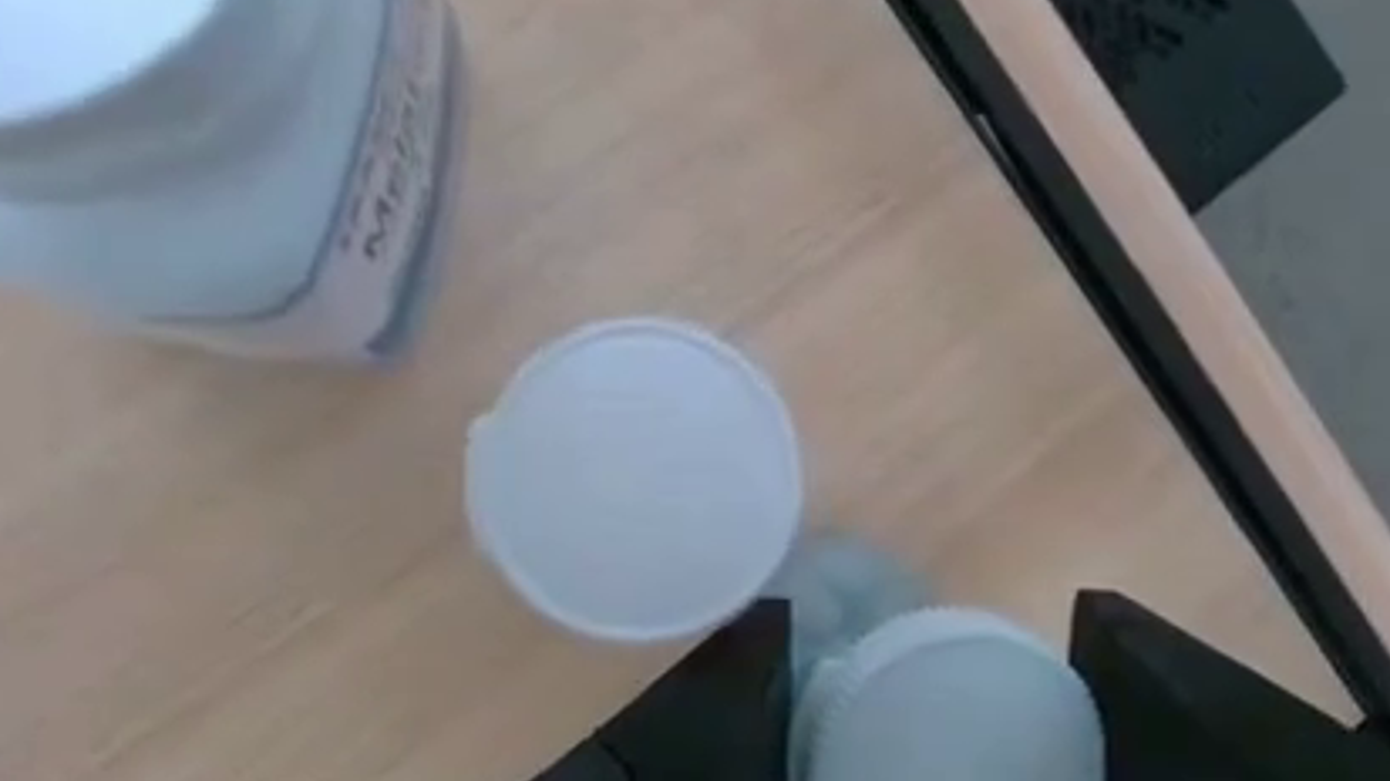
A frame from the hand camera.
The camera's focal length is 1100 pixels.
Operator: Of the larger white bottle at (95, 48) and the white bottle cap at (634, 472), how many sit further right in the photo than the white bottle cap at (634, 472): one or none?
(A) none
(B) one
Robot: A
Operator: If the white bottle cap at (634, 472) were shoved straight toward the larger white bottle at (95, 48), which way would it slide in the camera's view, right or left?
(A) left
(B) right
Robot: A
